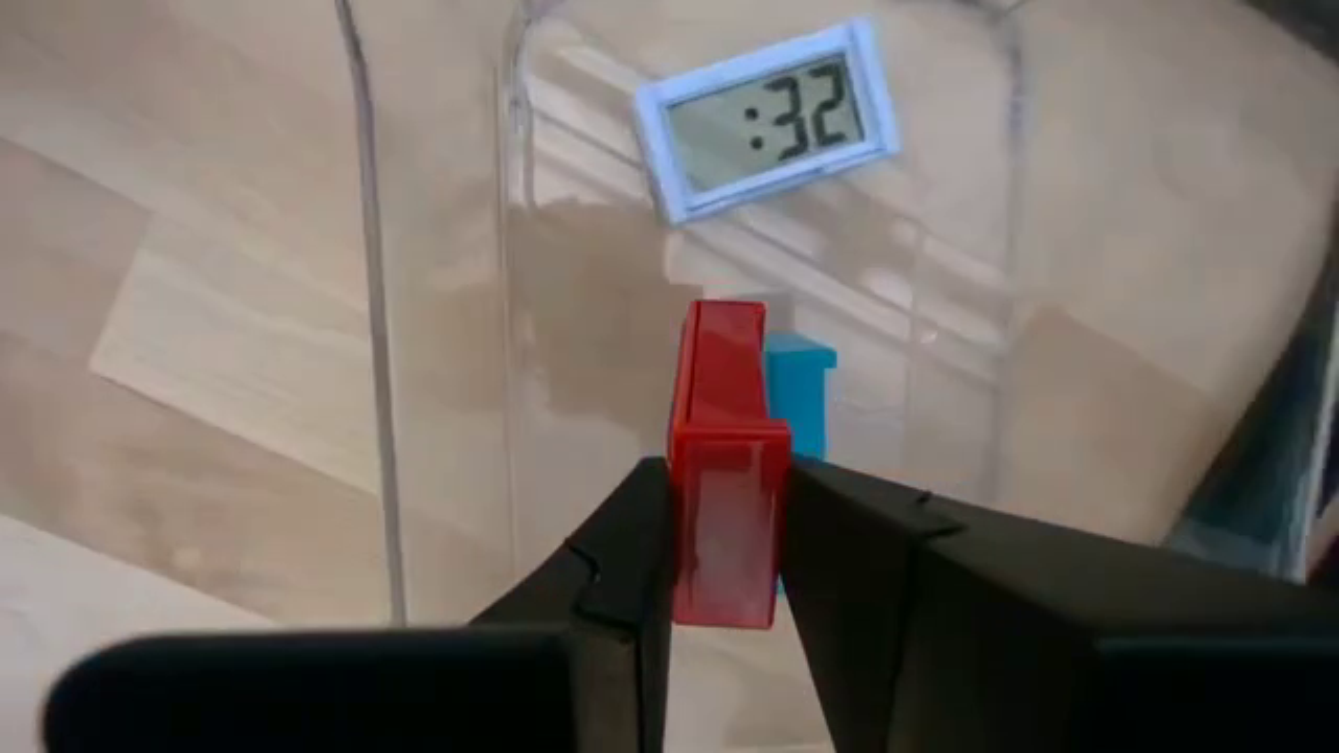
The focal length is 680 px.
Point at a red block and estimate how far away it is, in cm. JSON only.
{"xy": [729, 465], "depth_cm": 9.3}
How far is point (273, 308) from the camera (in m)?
0.186
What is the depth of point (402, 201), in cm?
18.5
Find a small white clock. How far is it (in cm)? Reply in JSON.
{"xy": [773, 122], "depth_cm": 17.5}
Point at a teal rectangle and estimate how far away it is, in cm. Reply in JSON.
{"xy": [798, 398], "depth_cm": 16.6}
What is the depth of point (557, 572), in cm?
6.7
